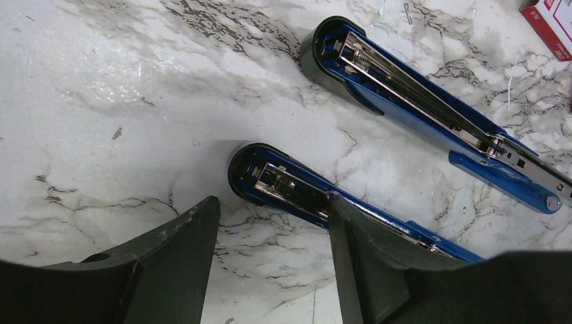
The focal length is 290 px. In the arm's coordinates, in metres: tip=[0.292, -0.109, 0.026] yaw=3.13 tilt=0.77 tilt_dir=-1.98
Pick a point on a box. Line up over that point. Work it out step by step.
Box: pixel (553, 23)
Going straight down, the gripper lands at: (274, 202)
Error right in the picture ≈ 0.212 m
Error up in the picture ≈ 0.109 m
Picture right, in the arm's axes = (cos(yaw), sin(yaw)) = (cos(3.13), sin(3.13)) = (-1.000, 0.012)
Picture up, in the arm's axes = (-sin(yaw), cos(yaw)) = (-0.012, -1.000)
Move = error right * picture right + error up * picture up = 0.212 * (-1.000, 0.012) + 0.109 * (-0.012, -1.000) = (-0.213, -0.106) m
Goal = tip + move = (0.292, -0.109) + (-0.213, -0.106) = (0.079, -0.215) m
Length of the move = sqrt((-0.213)^2 + (-0.106)^2) = 0.238 m
Lined up before moving (within 0.02 m)? 0.238 >= 0.02, so no
